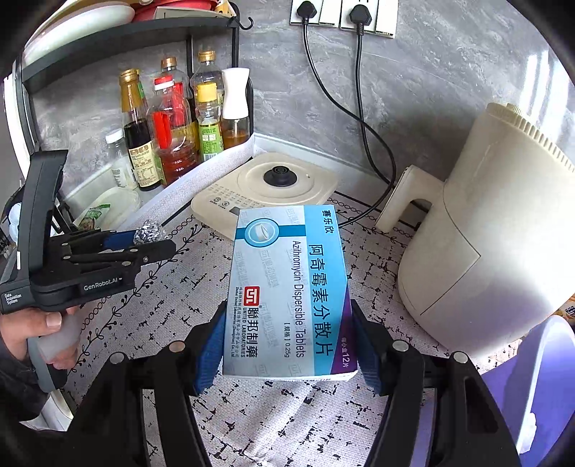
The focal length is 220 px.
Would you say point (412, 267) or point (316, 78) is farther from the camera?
point (316, 78)

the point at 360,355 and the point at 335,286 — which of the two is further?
the point at 335,286

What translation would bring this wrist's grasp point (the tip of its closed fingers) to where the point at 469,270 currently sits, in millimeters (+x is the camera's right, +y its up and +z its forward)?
(160, 15, 17)

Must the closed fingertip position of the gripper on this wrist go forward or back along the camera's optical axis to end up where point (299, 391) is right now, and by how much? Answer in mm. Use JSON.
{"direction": "forward", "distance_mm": 53}

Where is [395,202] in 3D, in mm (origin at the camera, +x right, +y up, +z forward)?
(143, 58, 264)

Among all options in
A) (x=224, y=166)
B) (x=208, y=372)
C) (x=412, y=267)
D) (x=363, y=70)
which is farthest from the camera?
(x=224, y=166)

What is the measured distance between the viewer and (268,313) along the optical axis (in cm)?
10.1

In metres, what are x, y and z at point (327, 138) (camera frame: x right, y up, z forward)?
(0.075, 0.199, 0.369)

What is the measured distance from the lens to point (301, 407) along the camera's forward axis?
173mm

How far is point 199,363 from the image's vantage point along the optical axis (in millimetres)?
68

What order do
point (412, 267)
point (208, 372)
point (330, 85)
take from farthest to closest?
point (330, 85), point (412, 267), point (208, 372)

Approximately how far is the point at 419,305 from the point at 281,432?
0.198 metres

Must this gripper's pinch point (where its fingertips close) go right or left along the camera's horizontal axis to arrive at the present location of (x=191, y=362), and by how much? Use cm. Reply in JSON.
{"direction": "left", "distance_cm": 3.6}

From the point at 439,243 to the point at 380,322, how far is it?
0.117 metres

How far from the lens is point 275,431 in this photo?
153 mm

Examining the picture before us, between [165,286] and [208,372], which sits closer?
[208,372]

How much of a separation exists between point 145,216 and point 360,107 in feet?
1.255

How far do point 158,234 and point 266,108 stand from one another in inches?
13.61

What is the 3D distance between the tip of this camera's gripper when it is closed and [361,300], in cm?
15.8

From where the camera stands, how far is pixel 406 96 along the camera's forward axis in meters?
0.242

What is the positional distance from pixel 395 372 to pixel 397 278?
228mm

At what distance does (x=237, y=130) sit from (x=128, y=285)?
1.187 feet

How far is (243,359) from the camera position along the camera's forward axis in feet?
0.293

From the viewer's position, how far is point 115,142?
0.293 meters

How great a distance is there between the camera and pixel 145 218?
29.1 cm

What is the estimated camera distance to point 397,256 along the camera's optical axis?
0.995ft

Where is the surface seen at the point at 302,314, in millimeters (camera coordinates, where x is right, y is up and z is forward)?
(7, -32, 100)
